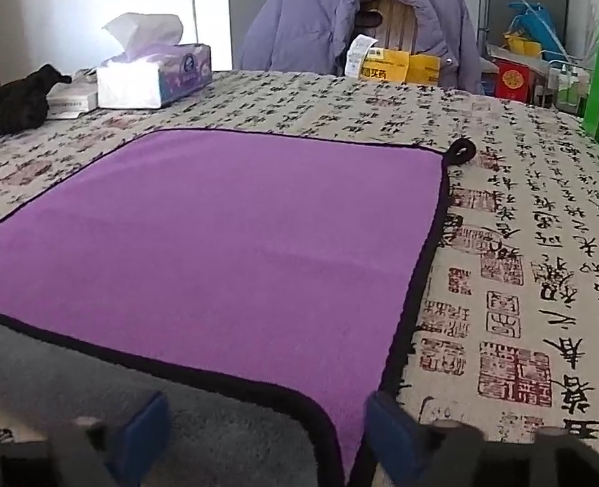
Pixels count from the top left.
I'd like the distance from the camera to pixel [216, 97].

I'd say 23.4 in.

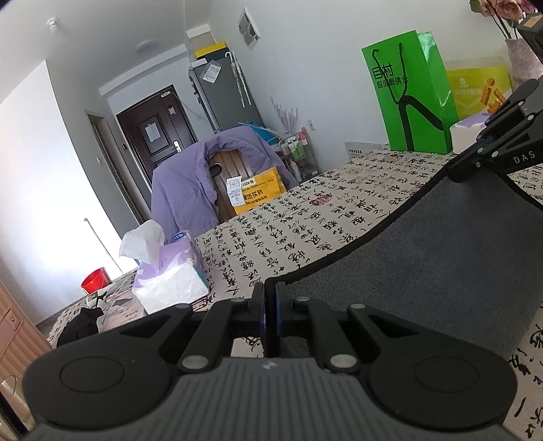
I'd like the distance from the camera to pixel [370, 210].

I'd say 14.5 in.

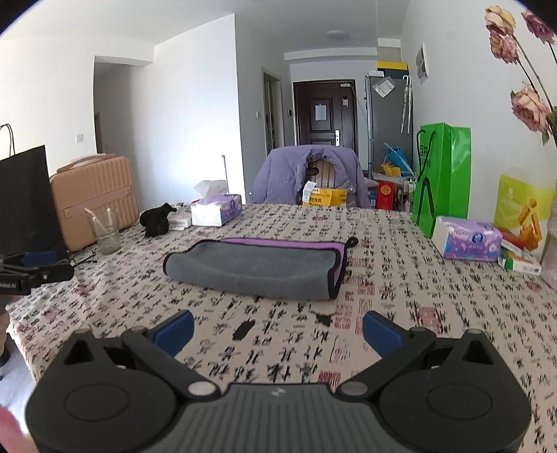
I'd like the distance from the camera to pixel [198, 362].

I'd say 10.2 in.

